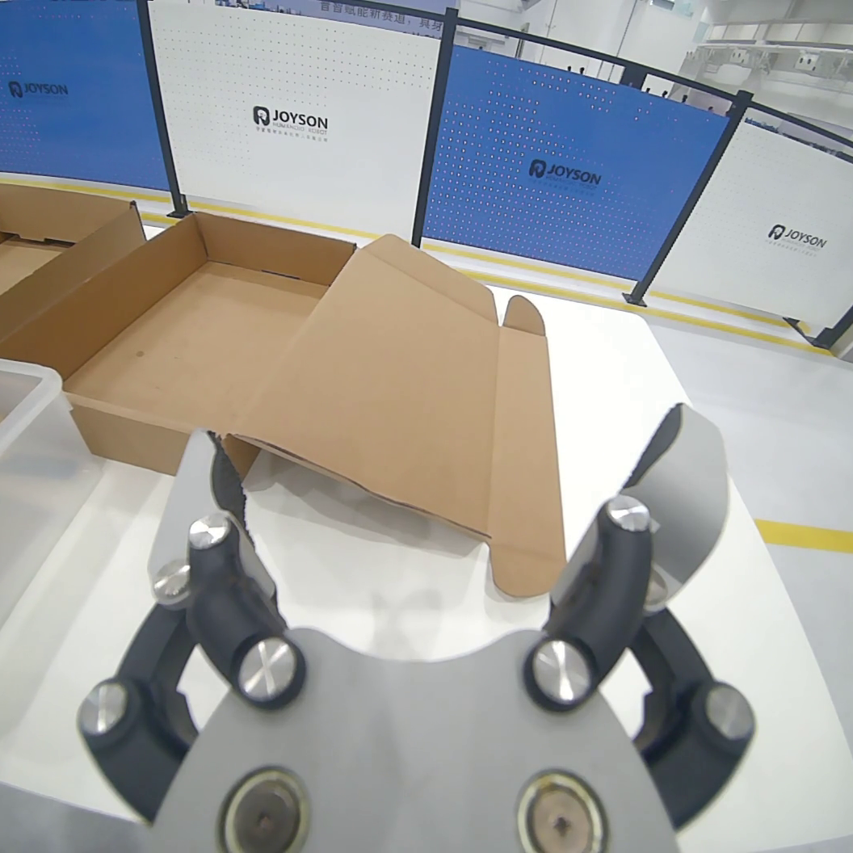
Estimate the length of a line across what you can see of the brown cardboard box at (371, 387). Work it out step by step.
Real size ~ 48.1 cm
Edges: (76, 287), (555, 450)
Size in pixels = sqrt((555 - 76)**2 + (450 - 287)**2) = 506 px
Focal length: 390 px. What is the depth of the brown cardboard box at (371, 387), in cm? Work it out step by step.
Depth = focal length * real size / size in pixels = 390 * 48.1 / 506 = 37.1 cm
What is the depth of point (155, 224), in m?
2.24
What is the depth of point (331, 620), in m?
0.25
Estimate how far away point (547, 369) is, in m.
0.46
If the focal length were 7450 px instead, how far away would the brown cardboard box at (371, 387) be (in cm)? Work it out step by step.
Depth = focal length * real size / size in pixels = 7450 * 48.1 / 506 = 708.2 cm
